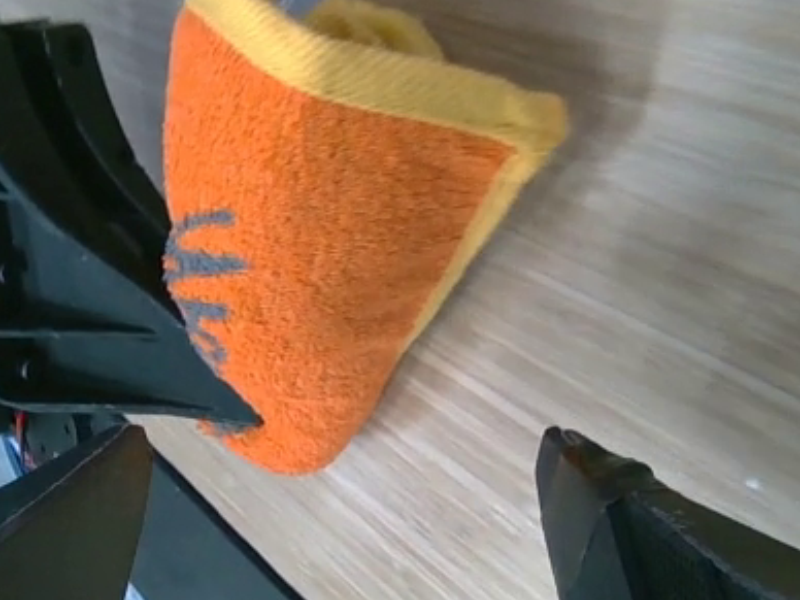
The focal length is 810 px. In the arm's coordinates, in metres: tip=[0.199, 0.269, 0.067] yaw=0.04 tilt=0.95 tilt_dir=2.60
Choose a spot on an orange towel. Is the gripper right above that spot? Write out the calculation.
Orange towel: at (347, 165)
Going straight down, the gripper lands at: (531, 367)
Error right in the image ≈ -0.006 m
Error up in the image ≈ 0.050 m
Image right, in the arm's axes = (cos(yaw), sin(yaw)) = (cos(0.04), sin(0.04)) = (0.999, 0.040)
Image up, in the arm's axes = (-sin(yaw), cos(yaw)) = (-0.040, 0.999)
Move = error right * image right + error up * image up = -0.006 * (0.999, 0.040) + 0.050 * (-0.040, 0.999) = (-0.008, 0.050) m
New position = tip + move = (0.199, 0.269) + (-0.008, 0.050) = (0.191, 0.319) m
Distance to move = sqrt((-0.008)^2 + 0.050^2) = 0.051 m
Lined up (within 0.02 m)? 0.051 >= 0.02, so no
